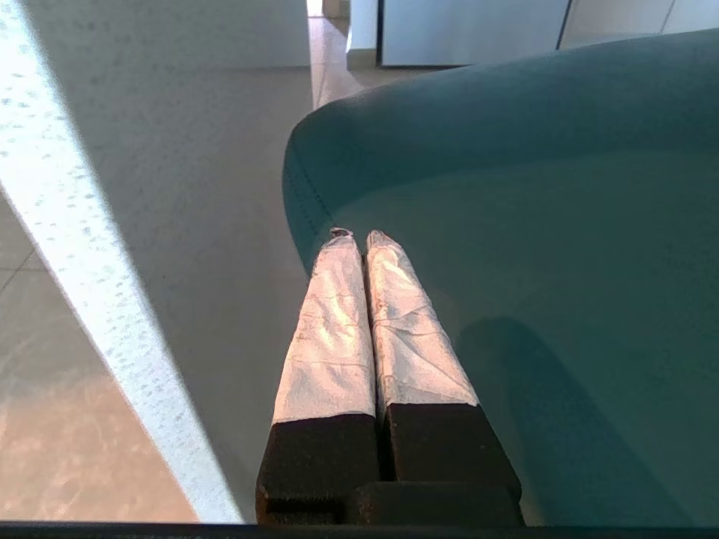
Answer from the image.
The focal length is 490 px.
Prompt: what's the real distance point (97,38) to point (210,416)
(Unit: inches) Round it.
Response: Roughly 9in

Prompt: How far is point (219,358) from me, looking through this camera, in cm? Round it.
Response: Roughly 33cm

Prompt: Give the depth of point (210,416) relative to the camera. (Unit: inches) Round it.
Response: Roughly 12in

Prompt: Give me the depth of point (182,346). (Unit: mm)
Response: Roughly 262mm

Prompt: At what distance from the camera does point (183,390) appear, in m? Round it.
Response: Roughly 0.27m

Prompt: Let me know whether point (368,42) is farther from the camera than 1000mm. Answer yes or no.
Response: Yes

